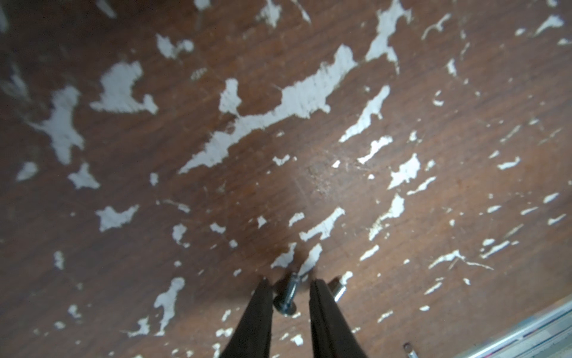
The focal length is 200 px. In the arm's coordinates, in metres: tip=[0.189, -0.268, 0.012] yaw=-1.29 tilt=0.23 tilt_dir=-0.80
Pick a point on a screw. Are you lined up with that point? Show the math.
Screw: pixel (284, 305)
Going straight down, the gripper lands at: (288, 290)
Gap right in the image: about -0.003 m
Gap up in the image: about -0.005 m
Image right, in the arm's axes = (cos(yaw), sin(yaw)) = (cos(-1.29), sin(-1.29)) = (0.277, -0.961)
Image up, in the arm's axes = (-sin(yaw), cos(yaw)) = (0.961, 0.277)
Move = gap right * image right + gap up * image up = -0.003 * (0.277, -0.961) + (-0.005) * (0.961, 0.277) = (-0.006, 0.001) m
Goal = tip + move = (0.189, -0.268) + (-0.006, 0.001) = (0.183, -0.267) m
Distance to move = sqrt((-0.006)^2 + 0.001^2) = 0.006 m
Lined up (within 0.02 m)? 0.006 < 0.02, so yes
